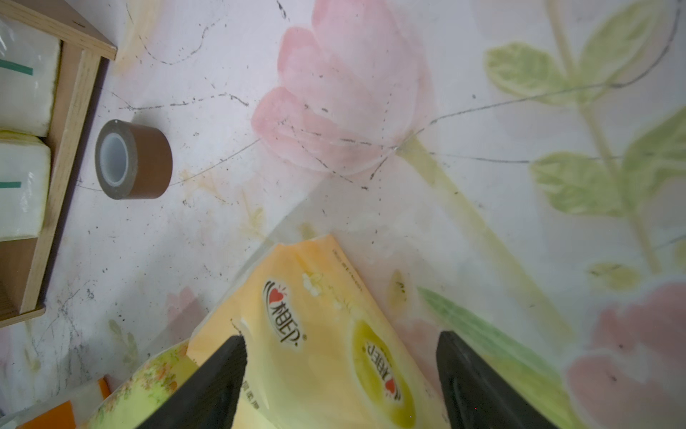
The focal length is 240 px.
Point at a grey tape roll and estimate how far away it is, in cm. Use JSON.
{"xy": [132, 148], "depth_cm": 17.2}
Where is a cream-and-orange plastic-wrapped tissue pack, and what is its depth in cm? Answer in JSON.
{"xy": [332, 371], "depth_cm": 9.5}
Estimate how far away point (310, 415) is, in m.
0.096
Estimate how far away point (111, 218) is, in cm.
23.4
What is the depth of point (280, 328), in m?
0.103
